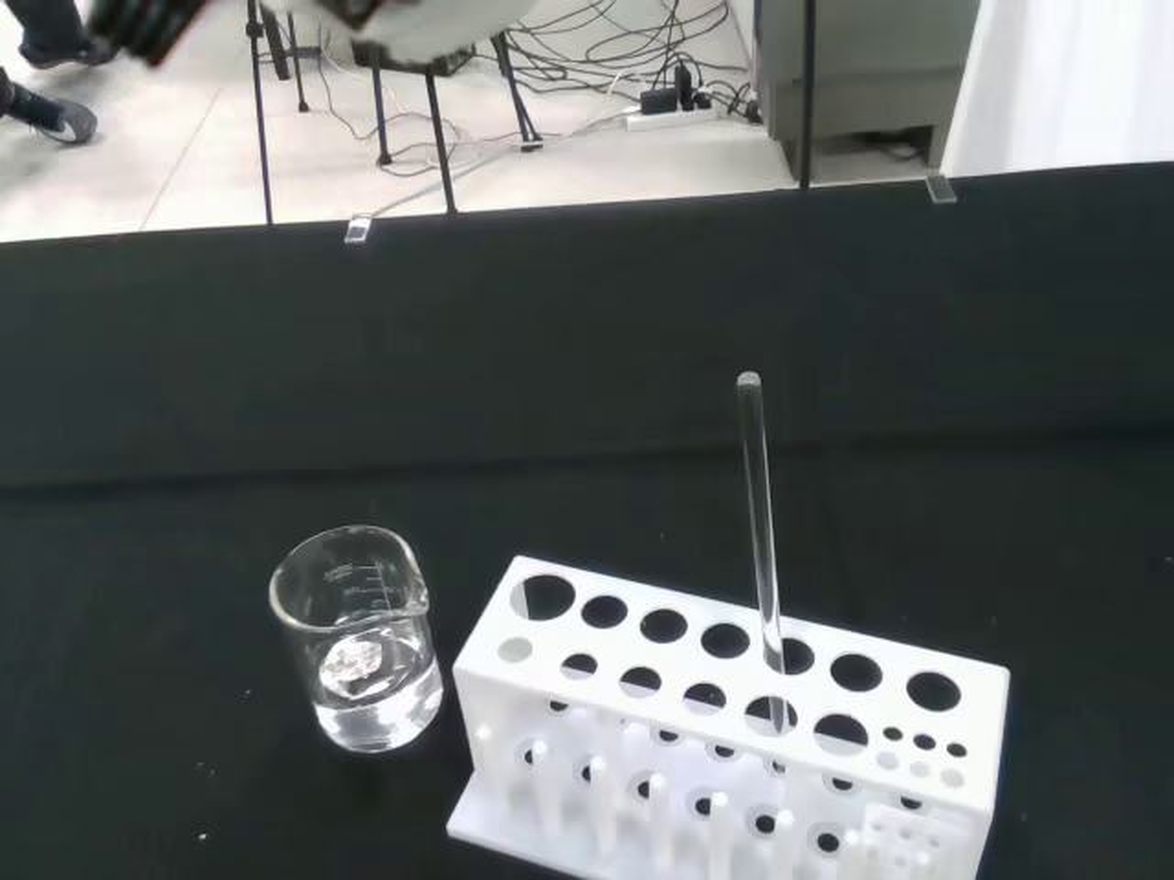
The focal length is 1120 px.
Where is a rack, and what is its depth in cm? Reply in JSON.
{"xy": [736, 736], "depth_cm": 45.6}
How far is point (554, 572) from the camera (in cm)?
53.3
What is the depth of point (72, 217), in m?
2.678
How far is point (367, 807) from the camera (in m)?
0.542
